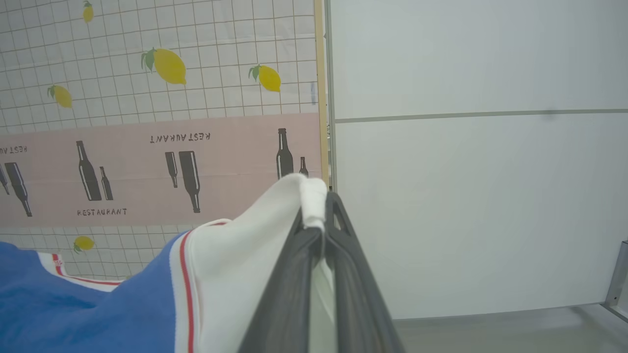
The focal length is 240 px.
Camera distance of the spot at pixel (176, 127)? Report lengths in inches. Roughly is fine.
26in

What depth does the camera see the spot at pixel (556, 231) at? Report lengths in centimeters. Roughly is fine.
86cm

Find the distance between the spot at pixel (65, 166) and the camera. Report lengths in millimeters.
672mm

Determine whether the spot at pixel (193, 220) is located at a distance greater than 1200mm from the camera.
no

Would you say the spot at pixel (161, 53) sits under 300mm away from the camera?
no

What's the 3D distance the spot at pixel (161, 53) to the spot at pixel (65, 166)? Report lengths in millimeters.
436mm

